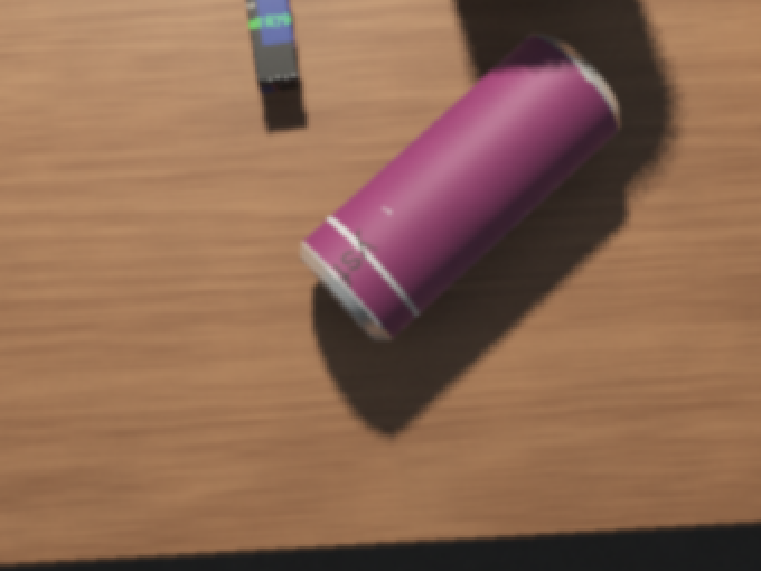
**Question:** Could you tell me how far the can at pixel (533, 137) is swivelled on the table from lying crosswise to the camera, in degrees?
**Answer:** roughly 43°

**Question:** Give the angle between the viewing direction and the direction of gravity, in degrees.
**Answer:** roughly 5°

